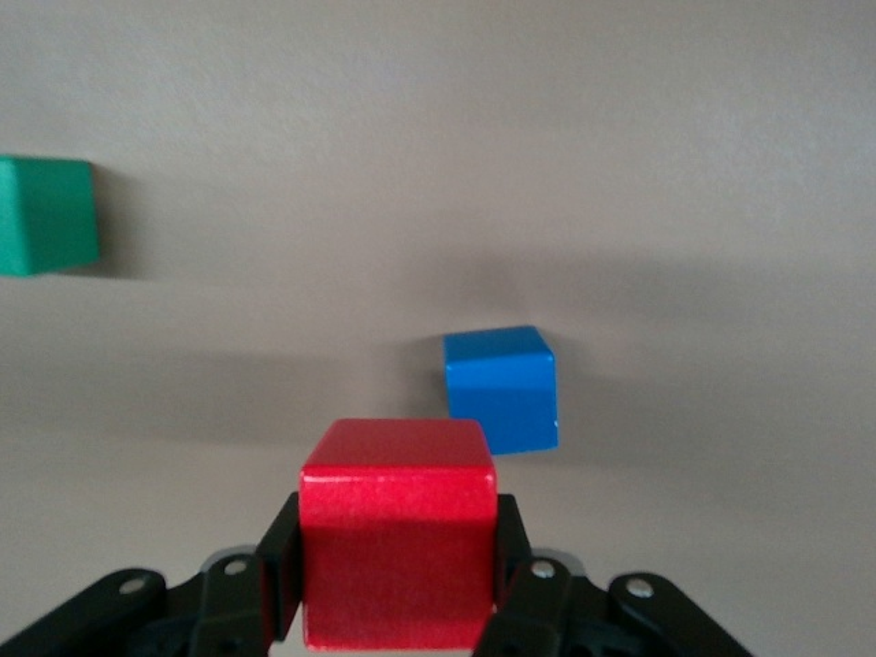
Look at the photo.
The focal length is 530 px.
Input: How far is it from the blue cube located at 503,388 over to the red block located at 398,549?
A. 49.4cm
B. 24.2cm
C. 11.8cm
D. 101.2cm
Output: C. 11.8cm
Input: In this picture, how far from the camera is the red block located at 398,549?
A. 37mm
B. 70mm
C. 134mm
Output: C. 134mm
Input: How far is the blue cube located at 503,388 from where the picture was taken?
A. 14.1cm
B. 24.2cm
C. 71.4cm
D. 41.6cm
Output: B. 24.2cm
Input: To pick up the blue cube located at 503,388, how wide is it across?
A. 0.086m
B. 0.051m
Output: B. 0.051m
